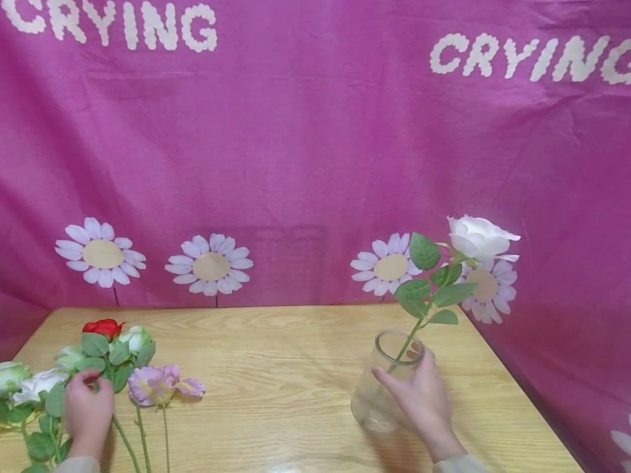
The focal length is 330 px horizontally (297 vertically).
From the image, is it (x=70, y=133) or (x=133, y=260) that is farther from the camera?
(x=133, y=260)

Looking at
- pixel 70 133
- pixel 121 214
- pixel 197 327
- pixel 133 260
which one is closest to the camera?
pixel 70 133

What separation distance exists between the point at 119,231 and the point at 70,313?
1.011 ft

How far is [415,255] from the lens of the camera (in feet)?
1.516

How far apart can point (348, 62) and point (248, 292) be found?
21.61 inches

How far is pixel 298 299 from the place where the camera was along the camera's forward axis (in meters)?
0.803

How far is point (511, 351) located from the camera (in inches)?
28.09

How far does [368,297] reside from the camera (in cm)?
82.5

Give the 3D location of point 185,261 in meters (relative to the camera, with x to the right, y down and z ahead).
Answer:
(-0.271, 0.059, 0.657)

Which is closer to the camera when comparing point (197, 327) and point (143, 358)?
point (143, 358)

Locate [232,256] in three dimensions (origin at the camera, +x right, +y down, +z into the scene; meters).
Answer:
(-0.178, 0.047, 0.690)

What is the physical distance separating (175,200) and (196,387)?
1.265 feet

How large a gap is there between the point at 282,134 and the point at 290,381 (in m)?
0.509

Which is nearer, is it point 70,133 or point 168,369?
point 70,133

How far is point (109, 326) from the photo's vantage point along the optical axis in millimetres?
631

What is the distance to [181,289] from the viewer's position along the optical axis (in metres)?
0.720

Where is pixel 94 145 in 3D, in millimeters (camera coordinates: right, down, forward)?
(-342, -157, 468)

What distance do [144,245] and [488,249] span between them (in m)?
0.572

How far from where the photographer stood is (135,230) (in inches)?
22.96

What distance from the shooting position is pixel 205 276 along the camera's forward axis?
70.0 cm

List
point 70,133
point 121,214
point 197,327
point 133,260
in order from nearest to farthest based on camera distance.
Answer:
point 70,133
point 121,214
point 133,260
point 197,327

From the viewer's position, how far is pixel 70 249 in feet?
1.942

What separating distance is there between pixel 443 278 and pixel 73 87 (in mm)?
599
